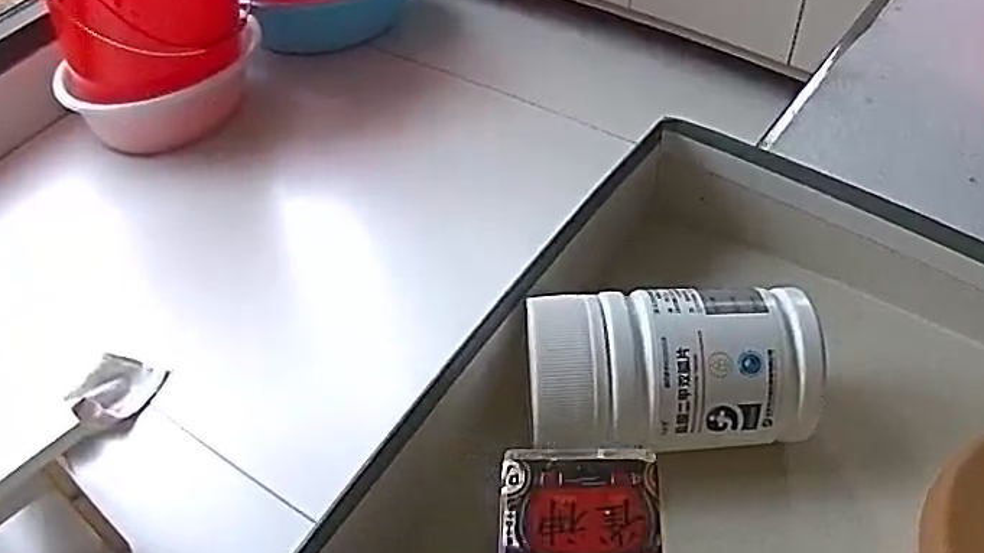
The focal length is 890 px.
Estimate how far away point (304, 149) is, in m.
1.186
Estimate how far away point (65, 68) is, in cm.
108.1
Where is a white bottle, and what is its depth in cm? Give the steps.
Position in the image: (668, 370)
Endpoints: (531, 371), (824, 367)
Span in the image = √((824 - 531)² + (371 - 367)²) = 293 px
Actual span ≈ 6.7 cm
Depth = focal length · actual span / span in the image = 890 · 6.7 / 293 = 20.4 cm
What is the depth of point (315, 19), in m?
1.285
